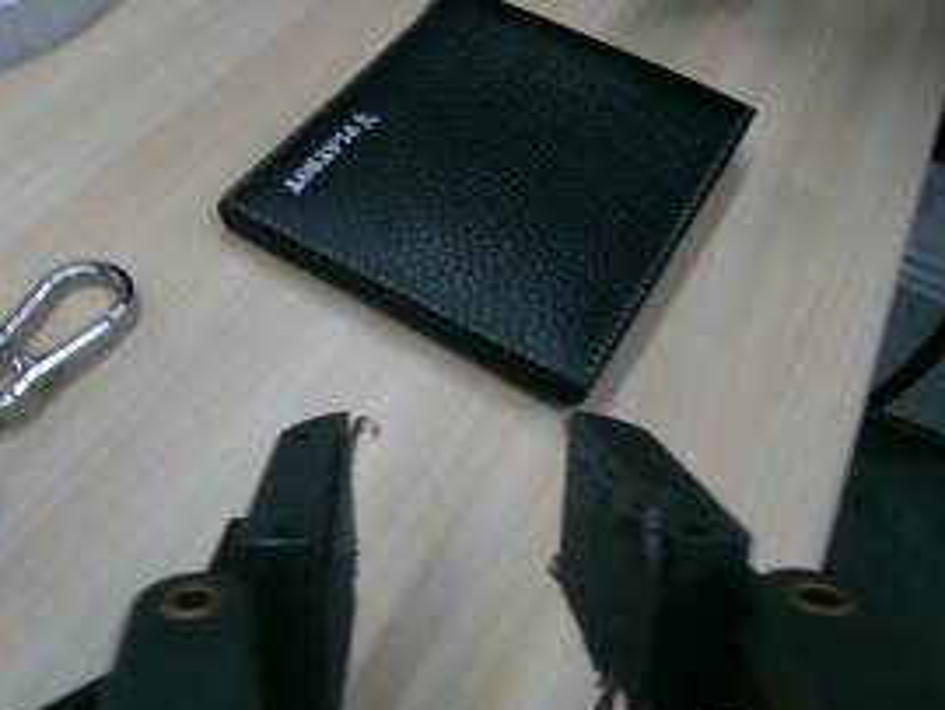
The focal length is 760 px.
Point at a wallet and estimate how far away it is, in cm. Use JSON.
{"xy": [481, 190], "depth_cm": 18.8}
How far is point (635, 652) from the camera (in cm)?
7.7
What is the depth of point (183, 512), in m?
0.146
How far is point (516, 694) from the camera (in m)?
0.134
